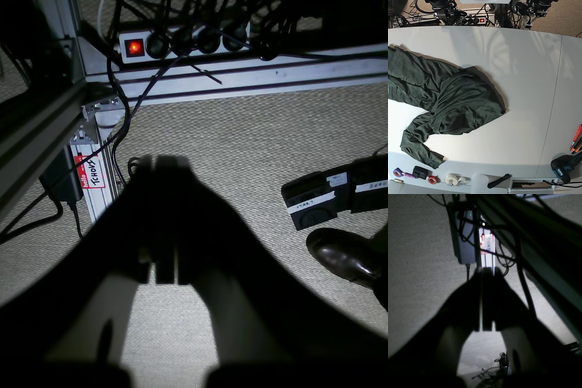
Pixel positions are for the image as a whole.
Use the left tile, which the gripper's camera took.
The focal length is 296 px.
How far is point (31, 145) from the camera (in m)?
0.339
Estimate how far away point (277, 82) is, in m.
0.544
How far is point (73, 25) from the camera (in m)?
0.523
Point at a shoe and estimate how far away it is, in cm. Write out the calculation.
Location: (345, 257)
Opposite edges: (307, 238), (382, 270)
Size in pixels = sqrt((382 - 307)^2 + (270 - 238)^2) = 82 px
Actual size: about 19.3 cm
Distance from the camera = focal length * actual size / size in pixels = 296 * 19.3 / 82 = 69.7 cm
